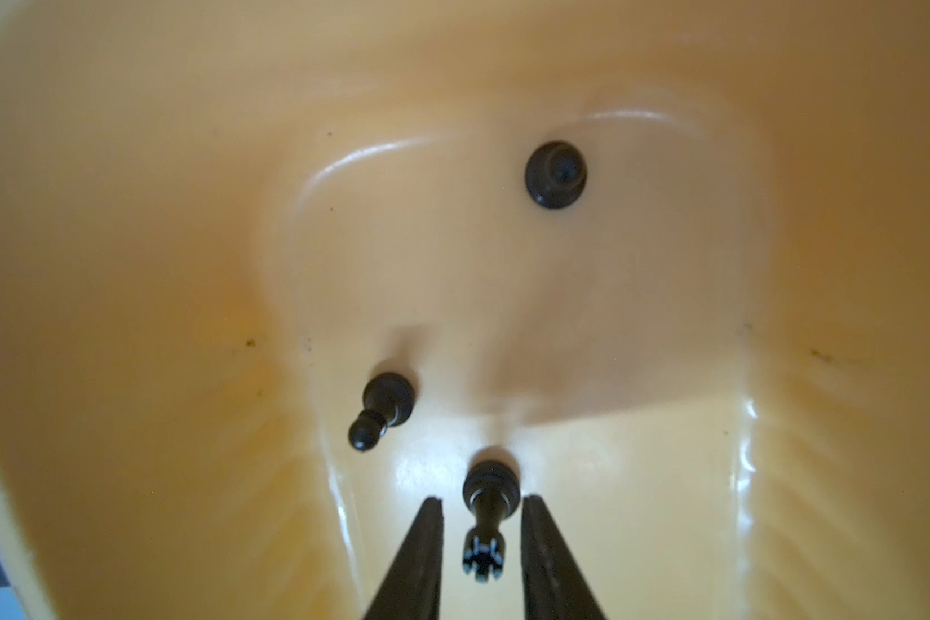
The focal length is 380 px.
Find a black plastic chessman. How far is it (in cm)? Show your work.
Position in the image: (388, 400)
Opposite edges: (369, 449), (398, 374)
Apparent size = sqrt((398 - 369)^2 + (449 - 374)^2) = 80 px
Physical size ≈ 2.2 cm
Distance from the camera = focal length * physical size / apparent size = 380 * 2.2 / 80 = 10.5 cm
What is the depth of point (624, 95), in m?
0.09
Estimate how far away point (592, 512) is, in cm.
12.0
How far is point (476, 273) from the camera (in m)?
0.11
